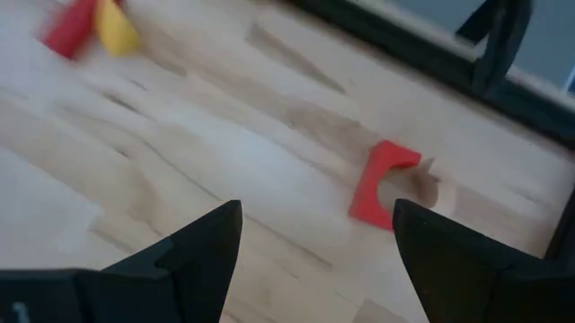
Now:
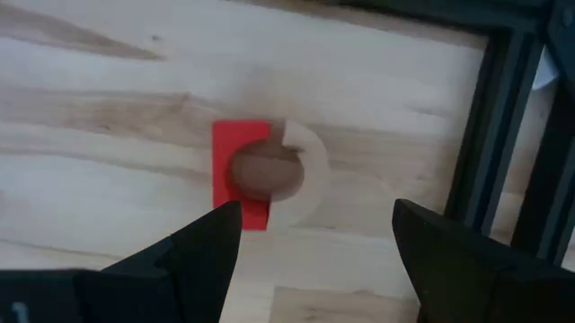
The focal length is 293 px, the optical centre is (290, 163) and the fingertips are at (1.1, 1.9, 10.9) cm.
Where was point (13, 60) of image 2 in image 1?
[255, 64]
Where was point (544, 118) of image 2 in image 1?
out of view
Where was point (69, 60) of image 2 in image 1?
[289, 75]
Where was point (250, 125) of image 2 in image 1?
[409, 151]
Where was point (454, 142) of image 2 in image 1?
[548, 229]
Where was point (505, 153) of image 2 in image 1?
out of view
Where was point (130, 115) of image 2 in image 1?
[313, 121]
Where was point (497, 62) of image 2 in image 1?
out of view
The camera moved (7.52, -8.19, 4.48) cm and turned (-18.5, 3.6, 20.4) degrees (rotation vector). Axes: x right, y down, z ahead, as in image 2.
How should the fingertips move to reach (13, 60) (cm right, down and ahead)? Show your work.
Same point in image 1: (255, 64)
Lens distortion: small
Corrected for the turn = (255, 64) rotated by (18.5, -3.6, -20.4) degrees = (171, -32)
Parallax in x = 171 - 13 = 158 px
Pixels from centre = 171 - 290 = -119 px
Depth = (focal length * move right - pixels from centre * move ahead) / parallax = (293 * 7.52 - (-119) * 4.48) / 158 = (2203.36 - (-533.12)) / 158 = 2736.48 / 158 = 17.3 cm
Right of the camera: about -16.6 cm
Down from the camera: about -6.1 cm
From the fingertips = (right, down, depth) - fingertips = (-16.6, -6.1, 17.3) - (1.1, 1.9, 10.9) = (-17.7, -8.0, 6.4) cm
Between the fingers? no
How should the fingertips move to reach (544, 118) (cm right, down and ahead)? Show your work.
Same point in image 1: out of view, so can't triangulate
Depth by eye: about 19.6 cm
Right of the camera: about 17.2 cm
Down from the camera: about -3.0 cm
From the fingertips = (right, down, depth) - fingertips = (17.2, -3.0, 19.6) - (1.1, 1.9, 10.9) = (16.1, -4.9, 8.7) cm
Between the fingers? no
